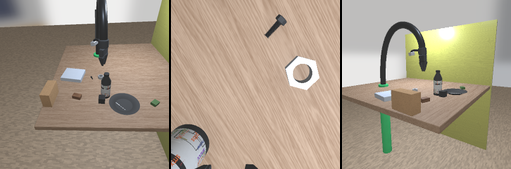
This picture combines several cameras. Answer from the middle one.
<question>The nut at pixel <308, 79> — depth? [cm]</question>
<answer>24.9 cm</answer>
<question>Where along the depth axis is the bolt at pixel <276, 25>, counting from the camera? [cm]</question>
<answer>24.7 cm</answer>
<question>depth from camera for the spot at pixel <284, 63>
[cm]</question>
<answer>26.3 cm</answer>
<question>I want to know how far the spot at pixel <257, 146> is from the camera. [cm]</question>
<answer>29.0 cm</answer>
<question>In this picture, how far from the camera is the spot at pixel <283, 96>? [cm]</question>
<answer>27.2 cm</answer>
